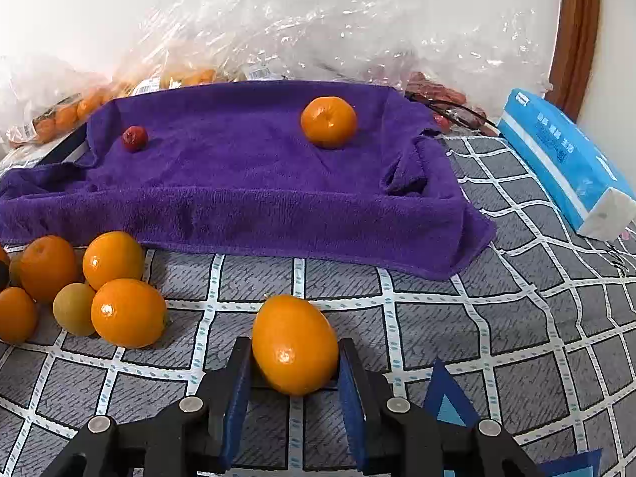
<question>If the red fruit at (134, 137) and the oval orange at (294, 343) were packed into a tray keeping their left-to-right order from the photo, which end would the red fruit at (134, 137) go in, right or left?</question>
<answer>left</answer>
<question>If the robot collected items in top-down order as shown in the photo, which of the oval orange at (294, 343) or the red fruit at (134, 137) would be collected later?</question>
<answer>the oval orange</answer>
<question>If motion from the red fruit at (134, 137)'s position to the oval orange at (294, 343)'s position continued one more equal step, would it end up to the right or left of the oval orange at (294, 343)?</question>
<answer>right</answer>
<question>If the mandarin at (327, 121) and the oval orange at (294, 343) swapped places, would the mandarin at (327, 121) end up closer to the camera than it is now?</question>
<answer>yes</answer>
